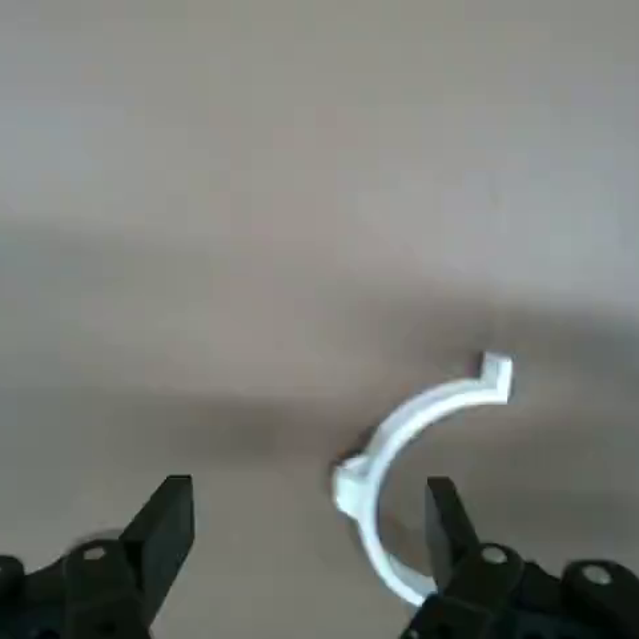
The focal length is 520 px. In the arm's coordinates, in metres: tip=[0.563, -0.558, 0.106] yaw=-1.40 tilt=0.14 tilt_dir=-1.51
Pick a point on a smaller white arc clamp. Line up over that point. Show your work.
Smaller white arc clamp: pixel (358, 478)
Spot straight below the gripper: (296, 396)
Offset right in the picture ≈ 0.030 m
Offset up in the picture ≈ -0.040 m
Picture right, in the arm's axes = (cos(yaw), sin(yaw)) = (cos(-1.40), sin(-1.40)) = (0.170, -0.985)
Picture up, in the arm's axes = (-sin(yaw), cos(yaw)) = (0.985, 0.170)
Move = offset right × picture right + offset up × picture up = 0.030 × (0.170, -0.985) + (-0.040) × (0.985, 0.170) = (-0.034, -0.036) m
Target = tip + move = (0.563, -0.558) + (-0.034, -0.036) = (0.529, -0.594) m
Length of the move = √((-0.034)² + (-0.036)²) = 0.050 m
Lined up already (within 0.02 m)? 0.050 ≥ 0.02, so no
